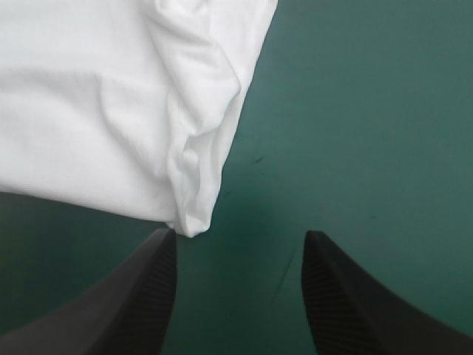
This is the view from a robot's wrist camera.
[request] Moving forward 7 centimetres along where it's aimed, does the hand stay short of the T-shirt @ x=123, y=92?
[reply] Yes.
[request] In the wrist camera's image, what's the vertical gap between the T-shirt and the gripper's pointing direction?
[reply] 2.9 centimetres up.
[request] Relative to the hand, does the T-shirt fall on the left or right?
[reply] Left.
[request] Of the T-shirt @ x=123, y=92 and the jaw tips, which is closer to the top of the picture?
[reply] The T-shirt @ x=123, y=92.
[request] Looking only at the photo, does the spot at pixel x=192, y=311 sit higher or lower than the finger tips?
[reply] Lower.
